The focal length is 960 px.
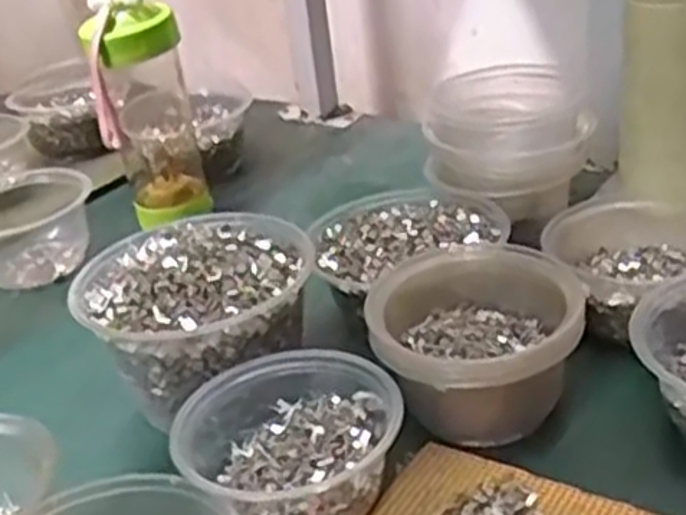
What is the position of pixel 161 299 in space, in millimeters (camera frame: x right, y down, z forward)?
(-104, 24, 558)

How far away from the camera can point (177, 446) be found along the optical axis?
0.48 meters

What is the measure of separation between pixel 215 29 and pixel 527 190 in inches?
25.17

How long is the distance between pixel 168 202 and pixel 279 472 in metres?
0.39

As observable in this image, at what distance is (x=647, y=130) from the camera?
683mm

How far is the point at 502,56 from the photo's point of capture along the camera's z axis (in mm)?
934

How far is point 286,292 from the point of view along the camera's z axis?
560 mm

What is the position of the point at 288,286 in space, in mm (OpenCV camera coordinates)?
(-32, 17, 563)

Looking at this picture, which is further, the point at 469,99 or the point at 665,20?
the point at 469,99

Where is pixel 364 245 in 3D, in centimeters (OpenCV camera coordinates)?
(1.4, -0.8, 63.5)

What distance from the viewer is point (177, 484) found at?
0.45 metres

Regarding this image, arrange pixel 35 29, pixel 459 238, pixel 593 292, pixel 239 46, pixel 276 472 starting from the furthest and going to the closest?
pixel 35 29, pixel 239 46, pixel 459 238, pixel 593 292, pixel 276 472

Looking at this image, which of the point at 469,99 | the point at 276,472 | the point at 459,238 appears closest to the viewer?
the point at 276,472

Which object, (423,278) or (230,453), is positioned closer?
(230,453)

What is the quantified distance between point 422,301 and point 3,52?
1073 mm

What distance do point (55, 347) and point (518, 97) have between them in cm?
38.8

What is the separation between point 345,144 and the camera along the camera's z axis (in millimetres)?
935

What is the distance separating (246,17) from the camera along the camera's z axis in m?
1.15

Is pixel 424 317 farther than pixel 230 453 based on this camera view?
Yes

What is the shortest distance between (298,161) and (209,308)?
39.5 cm

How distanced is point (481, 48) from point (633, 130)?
0.947 ft

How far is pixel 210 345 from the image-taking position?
531 millimetres

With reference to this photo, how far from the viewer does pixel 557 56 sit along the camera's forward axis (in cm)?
86.1
